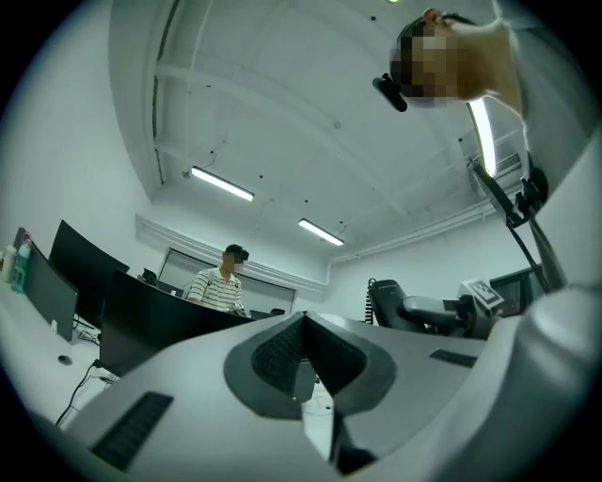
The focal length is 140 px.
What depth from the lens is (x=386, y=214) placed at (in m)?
2.88

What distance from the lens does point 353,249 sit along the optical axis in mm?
3888

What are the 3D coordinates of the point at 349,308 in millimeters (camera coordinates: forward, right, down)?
(3452, 1271, 1783)

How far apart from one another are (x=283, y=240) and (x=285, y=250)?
30.1cm

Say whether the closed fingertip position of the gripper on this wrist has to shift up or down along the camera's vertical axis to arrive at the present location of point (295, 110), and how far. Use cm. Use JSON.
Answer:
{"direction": "up", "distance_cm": 181.2}

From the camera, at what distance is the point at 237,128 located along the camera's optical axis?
5.850 ft

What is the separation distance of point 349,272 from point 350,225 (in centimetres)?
136.1

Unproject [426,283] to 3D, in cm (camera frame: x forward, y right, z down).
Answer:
(219.1, 245.4, 83.9)

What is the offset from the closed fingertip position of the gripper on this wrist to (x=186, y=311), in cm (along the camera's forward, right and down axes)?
(25.0, -38.2, 17.5)

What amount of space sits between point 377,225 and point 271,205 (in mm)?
2613

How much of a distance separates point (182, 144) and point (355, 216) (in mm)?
3974

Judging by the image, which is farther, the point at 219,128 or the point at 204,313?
the point at 219,128

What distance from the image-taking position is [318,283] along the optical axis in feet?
12.87

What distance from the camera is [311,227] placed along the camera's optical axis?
278.7 centimetres

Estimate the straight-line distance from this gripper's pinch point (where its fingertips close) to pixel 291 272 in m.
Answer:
3.76

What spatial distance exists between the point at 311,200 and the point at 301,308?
2991mm

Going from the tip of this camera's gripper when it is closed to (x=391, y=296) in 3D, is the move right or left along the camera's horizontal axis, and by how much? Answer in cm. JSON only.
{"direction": "right", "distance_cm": 12.5}

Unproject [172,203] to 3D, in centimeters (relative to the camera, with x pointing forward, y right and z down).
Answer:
(270.1, -314.4, -91.4)

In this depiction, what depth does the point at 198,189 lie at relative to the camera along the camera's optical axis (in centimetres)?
297.2

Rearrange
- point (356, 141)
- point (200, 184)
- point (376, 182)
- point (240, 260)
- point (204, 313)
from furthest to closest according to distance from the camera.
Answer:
point (200, 184) → point (376, 182) → point (356, 141) → point (240, 260) → point (204, 313)

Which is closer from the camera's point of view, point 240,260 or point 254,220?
point 240,260

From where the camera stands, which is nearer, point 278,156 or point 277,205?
point 278,156

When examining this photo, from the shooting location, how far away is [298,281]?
148.85 inches

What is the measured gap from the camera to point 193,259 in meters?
2.90

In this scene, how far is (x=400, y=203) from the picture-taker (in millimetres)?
2487

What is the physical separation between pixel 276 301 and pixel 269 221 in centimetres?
219.7

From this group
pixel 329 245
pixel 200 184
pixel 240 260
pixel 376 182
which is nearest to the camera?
pixel 240 260
